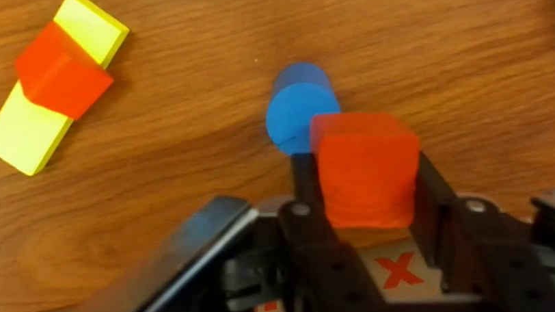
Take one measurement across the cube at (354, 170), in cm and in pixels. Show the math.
True size ≈ 3.0 cm
Opposite edges: (318, 170), (417, 170)
Apparent size = 417 - 318 = 99 px
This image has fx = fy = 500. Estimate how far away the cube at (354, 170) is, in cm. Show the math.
Distance from the camera = focal length · true size / apparent size = 500 · 3.0 / 99 = 15.2 cm
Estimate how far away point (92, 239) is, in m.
0.27
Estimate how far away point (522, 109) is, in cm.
23.6
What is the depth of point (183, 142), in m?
0.25
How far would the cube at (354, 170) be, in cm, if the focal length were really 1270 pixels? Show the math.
Distance from the camera = focal length · true size / apparent size = 1270 · 3.0 / 99 = 38.5 cm
